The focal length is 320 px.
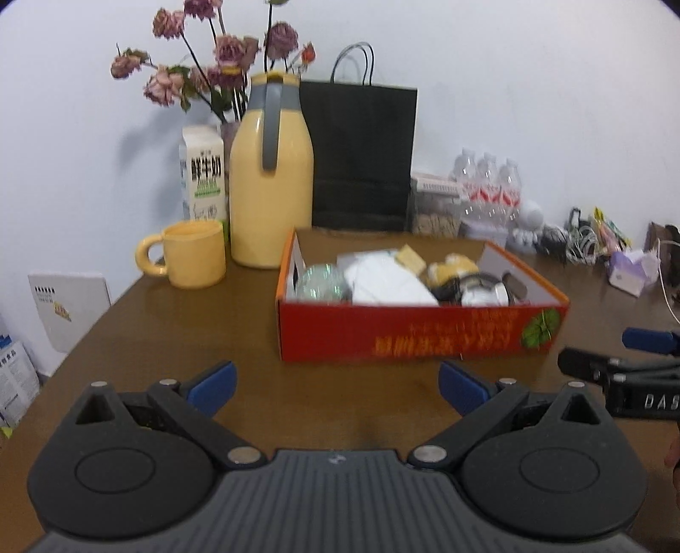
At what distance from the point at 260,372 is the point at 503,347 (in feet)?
0.845

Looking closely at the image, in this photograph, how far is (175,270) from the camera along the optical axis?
0.412 m

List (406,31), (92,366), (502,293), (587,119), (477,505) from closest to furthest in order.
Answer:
(477,505)
(92,366)
(502,293)
(406,31)
(587,119)

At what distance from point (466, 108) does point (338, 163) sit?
0.360 meters

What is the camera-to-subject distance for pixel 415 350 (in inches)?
11.82

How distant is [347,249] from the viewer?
48.7 cm

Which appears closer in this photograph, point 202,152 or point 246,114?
point 246,114

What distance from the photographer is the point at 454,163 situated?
2.256 ft

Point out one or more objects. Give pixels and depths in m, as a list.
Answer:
- brown worktop (179,340): 0.315 m

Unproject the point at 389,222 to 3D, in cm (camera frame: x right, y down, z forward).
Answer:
(10.3, -12.4, 62.2)

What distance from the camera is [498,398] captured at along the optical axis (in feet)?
0.268

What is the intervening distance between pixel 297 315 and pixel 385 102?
1.537ft

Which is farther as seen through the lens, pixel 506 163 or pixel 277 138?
pixel 506 163

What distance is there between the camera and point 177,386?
9.6 centimetres

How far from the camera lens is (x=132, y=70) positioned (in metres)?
0.412

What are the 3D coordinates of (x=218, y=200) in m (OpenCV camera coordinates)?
(-0.223, -0.157, 0.549)

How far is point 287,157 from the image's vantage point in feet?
1.436

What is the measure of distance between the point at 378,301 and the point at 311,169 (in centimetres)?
28.3
